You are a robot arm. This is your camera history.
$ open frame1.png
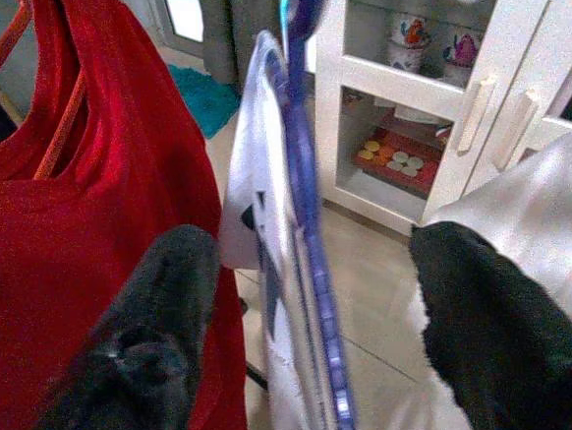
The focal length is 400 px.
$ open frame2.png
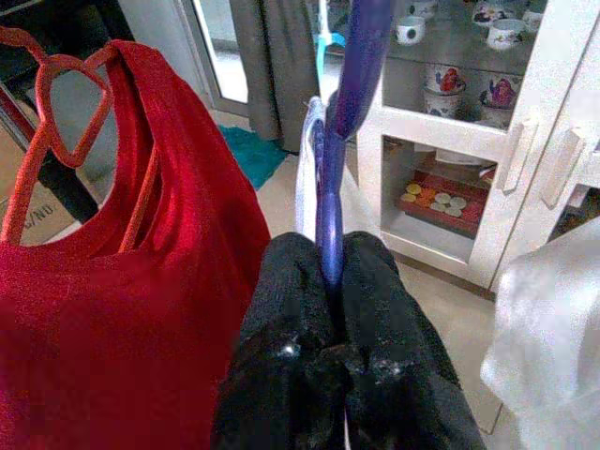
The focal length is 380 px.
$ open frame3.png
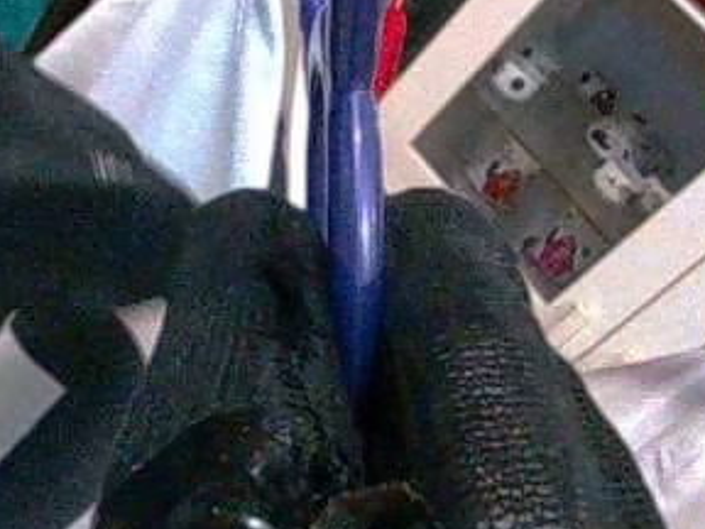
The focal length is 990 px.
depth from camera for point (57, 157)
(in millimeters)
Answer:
roughly 144 millimeters
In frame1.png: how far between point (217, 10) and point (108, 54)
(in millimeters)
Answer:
roughly 959 millimeters
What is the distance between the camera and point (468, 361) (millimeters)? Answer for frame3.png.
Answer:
roughly 69 millimeters
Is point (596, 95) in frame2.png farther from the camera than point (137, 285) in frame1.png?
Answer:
yes
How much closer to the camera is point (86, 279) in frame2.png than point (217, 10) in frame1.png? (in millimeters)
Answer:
893 millimeters
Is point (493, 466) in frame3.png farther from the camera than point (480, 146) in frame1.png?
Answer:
no
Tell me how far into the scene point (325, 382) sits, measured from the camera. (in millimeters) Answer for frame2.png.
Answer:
roughly 59 millimeters
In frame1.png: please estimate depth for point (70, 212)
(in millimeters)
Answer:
roughly 206 millimeters
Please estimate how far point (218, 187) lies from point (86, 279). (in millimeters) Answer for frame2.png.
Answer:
roughly 137 millimeters
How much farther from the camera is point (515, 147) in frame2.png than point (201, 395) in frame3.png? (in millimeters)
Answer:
546 millimeters
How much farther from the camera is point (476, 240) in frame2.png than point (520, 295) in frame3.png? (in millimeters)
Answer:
713 millimeters
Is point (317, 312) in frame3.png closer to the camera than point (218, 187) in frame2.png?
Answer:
yes
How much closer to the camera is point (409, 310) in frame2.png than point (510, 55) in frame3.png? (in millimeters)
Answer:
955 millimeters
